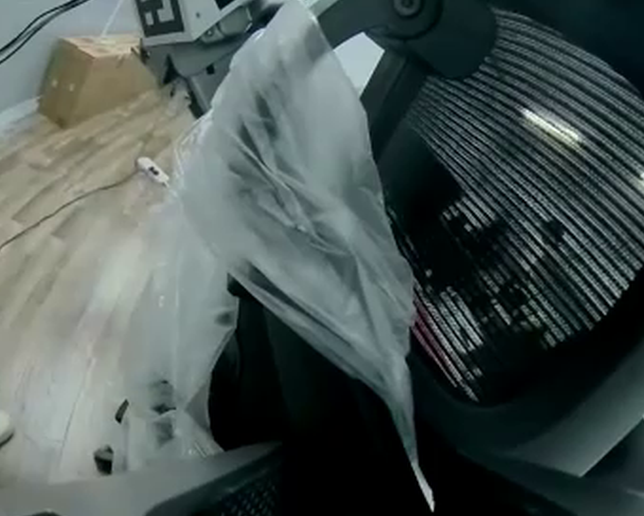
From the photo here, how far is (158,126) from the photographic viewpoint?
218.7 centimetres

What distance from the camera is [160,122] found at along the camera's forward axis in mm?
2245

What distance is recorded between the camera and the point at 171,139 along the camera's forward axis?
2.162 m

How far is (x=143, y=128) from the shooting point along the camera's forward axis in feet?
6.709

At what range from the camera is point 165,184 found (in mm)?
1740
